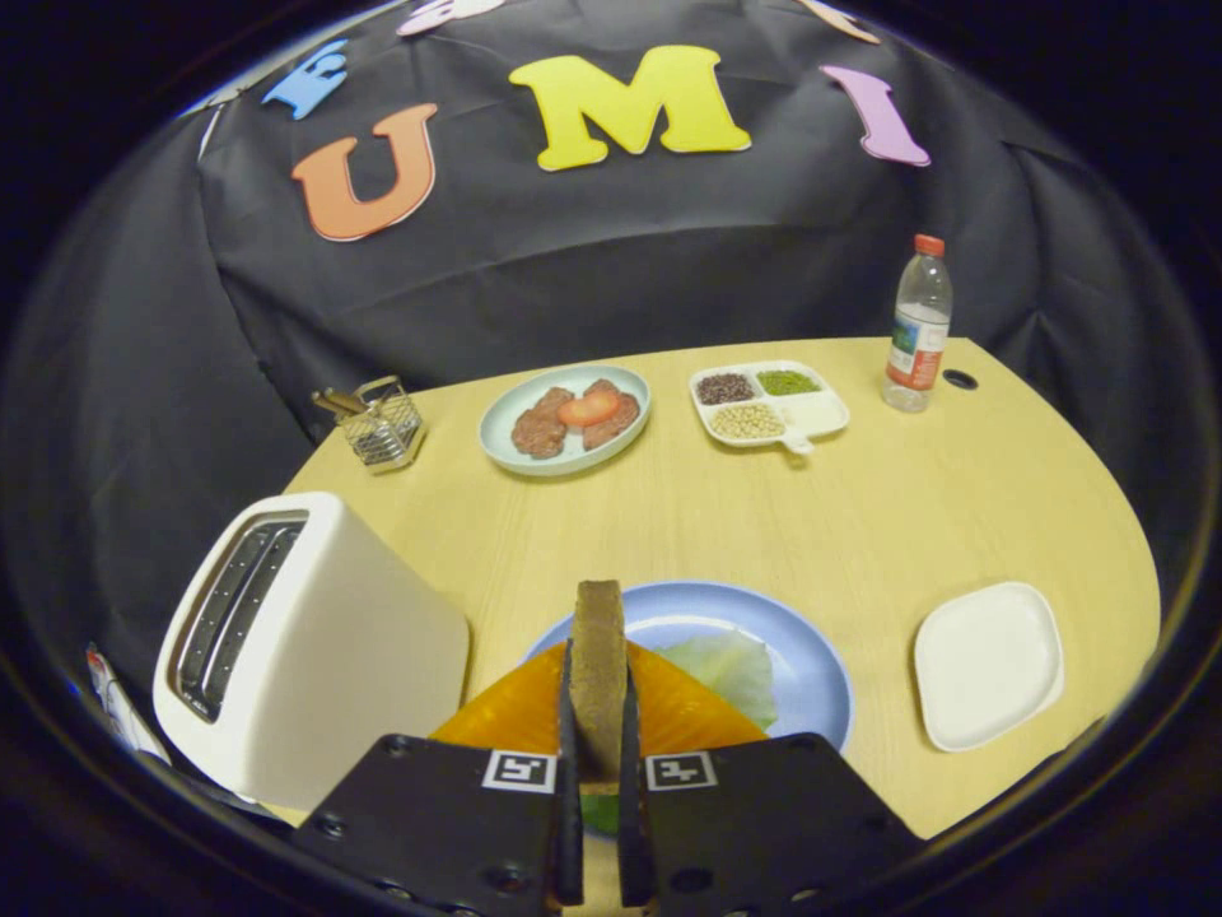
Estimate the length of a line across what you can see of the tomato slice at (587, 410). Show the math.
True size ≈ 7.3 cm
Opposite edges: (560, 420), (619, 399)
Apparent size = √((619 - 560)² + (420 - 399)²) = 63 px
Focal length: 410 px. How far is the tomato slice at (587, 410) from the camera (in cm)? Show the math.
Depth = focal length × true size / apparent size = 410 × 7.3 / 63 = 47.5 cm
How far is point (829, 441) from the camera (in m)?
0.387
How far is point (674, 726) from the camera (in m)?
0.082
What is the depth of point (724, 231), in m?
0.565
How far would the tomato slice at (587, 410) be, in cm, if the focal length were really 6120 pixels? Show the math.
Depth = focal length × true size / apparent size = 6120 × 7.3 / 63 = 709.1 cm
